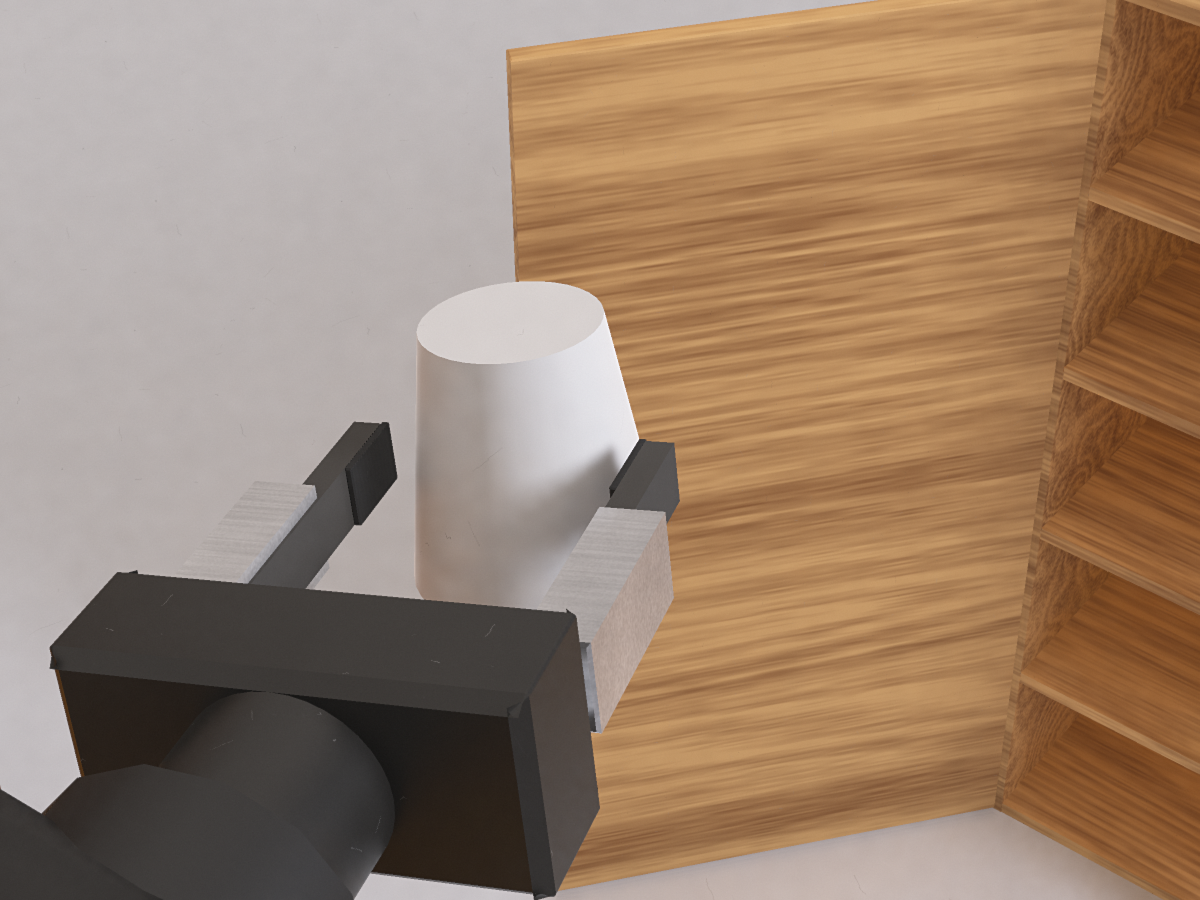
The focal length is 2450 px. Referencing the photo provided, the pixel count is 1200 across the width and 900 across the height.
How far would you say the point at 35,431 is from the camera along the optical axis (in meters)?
2.33

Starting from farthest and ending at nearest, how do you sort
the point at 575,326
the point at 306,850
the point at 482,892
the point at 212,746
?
the point at 482,892, the point at 575,326, the point at 212,746, the point at 306,850

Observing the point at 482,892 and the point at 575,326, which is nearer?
the point at 575,326

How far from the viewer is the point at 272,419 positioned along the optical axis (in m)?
2.34

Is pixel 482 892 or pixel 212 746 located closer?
pixel 212 746

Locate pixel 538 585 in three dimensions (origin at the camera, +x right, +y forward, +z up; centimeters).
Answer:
(-1.8, 70.6, -3.9)

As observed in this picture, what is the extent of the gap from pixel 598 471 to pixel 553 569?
0.102 ft

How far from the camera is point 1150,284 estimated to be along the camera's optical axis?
173.1cm

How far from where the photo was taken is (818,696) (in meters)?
1.82

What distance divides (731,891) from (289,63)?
131.1cm

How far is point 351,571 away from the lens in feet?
7.14

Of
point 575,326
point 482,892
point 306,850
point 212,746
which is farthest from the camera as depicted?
point 482,892

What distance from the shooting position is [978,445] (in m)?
1.69

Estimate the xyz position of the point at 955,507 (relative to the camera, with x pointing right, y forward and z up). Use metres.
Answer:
(0.251, 1.727, -0.041)

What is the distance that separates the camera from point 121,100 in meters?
2.78

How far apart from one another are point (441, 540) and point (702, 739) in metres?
1.13

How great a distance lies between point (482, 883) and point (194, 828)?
0.322 feet

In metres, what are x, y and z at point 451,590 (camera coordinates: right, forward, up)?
(-0.044, 0.717, -0.041)

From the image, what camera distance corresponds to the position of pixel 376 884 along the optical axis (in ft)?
6.25

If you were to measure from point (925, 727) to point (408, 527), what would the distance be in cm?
56.6

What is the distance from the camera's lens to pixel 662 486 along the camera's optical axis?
68.9 cm

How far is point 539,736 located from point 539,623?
3.0cm
